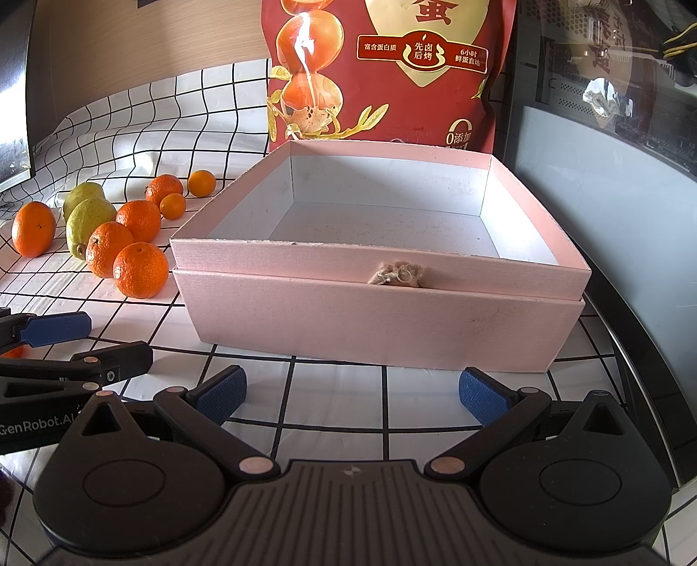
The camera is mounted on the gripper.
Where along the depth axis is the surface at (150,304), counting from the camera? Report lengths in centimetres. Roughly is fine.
Close to 20 centimetres.
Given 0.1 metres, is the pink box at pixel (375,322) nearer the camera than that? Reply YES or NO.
NO
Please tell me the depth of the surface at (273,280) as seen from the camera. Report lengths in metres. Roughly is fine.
It's about 0.14 metres away.
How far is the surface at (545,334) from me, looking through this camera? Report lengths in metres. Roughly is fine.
The surface at (545,334) sits about 0.14 metres away.
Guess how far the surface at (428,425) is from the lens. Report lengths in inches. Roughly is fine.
About 5 inches.
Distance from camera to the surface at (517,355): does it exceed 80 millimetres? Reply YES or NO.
YES
